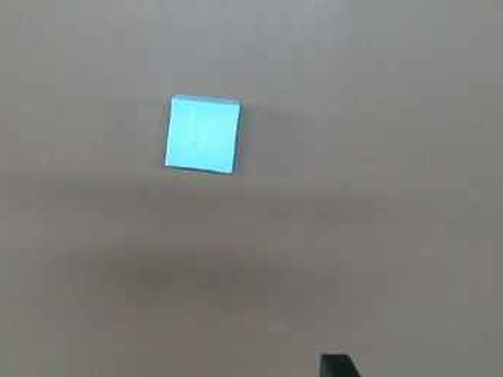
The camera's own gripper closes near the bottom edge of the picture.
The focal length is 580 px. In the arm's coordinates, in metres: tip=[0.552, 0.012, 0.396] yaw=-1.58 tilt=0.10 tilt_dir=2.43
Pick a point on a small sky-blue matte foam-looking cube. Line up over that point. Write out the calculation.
Small sky-blue matte foam-looking cube: pixel (203, 123)
Going straight down, the gripper lands at: (204, 152)
Gap right in the image ~ 0.000 m
Gap up in the image ~ 0.026 m
Image right, in the arm's axes = (cos(yaw), sin(yaw)) = (cos(-1.58), sin(-1.58)) = (-0.009, -1.000)
Image up, in the arm's axes = (-sin(yaw), cos(yaw)) = (1.000, -0.009)
Move = gap right * image right + gap up * image up = 0.000 * (-0.009, -1.000) + 0.026 * (1.000, -0.009) = (0.026, 0.000) m
Target = tip + move = (0.552, 0.012) + (0.026, 0.000) = (0.578, 0.012) m
Length of the move = sqrt(0.026**2 + 0.000**2) = 0.026 m
Lined up already (within 0.02 m)? 0.026 >= 0.02, so no
